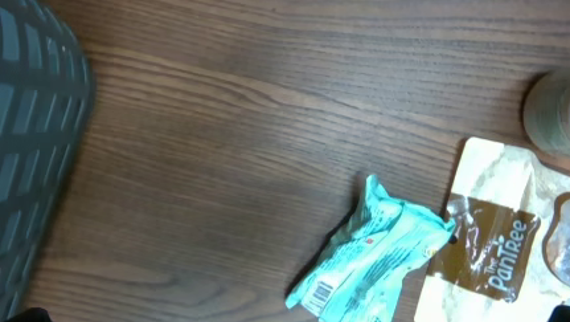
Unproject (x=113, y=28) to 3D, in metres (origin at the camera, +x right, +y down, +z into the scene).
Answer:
(-0.128, -0.098, 0.324)

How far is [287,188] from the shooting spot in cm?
33.4

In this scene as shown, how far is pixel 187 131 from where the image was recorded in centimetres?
33.0

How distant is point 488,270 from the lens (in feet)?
1.080

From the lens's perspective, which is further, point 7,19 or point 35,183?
point 35,183

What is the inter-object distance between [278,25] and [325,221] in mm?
153

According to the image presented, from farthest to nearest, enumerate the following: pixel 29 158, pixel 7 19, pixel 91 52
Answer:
pixel 91 52 → pixel 29 158 → pixel 7 19

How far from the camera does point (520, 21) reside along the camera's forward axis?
1.070ft

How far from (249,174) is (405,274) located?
13.9cm

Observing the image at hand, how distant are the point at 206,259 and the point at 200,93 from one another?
0.423ft

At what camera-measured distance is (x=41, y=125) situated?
0.756 ft

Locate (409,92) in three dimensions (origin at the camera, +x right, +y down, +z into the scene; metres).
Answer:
(0.094, -0.052, 0.329)

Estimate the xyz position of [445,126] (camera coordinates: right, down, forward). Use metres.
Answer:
(0.123, -0.026, 0.331)

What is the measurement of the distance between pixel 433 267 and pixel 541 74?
0.169 m

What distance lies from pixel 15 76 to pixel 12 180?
2.26 inches

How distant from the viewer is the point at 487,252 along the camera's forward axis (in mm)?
329

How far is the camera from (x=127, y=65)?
1.069ft

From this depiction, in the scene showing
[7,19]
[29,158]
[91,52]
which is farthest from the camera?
[91,52]

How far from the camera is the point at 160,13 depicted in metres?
0.323

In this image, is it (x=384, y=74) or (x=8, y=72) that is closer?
(x=8, y=72)

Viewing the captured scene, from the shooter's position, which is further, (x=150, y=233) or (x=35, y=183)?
(x=150, y=233)

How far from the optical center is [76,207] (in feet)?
1.094

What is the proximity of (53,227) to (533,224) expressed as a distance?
0.372m
